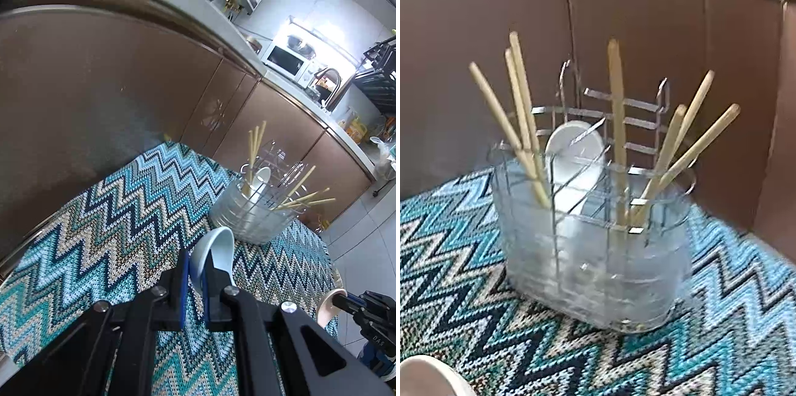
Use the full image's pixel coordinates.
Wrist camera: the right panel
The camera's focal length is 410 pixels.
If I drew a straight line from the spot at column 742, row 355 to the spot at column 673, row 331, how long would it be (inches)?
approx. 2.3 in
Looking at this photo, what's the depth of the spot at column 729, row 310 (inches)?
approx. 12.8 in
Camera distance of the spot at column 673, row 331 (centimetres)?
approx. 29.9 cm
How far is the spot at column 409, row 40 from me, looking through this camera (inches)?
approx. 16.0 in
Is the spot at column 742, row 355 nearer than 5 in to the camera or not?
no
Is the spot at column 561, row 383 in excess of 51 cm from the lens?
no
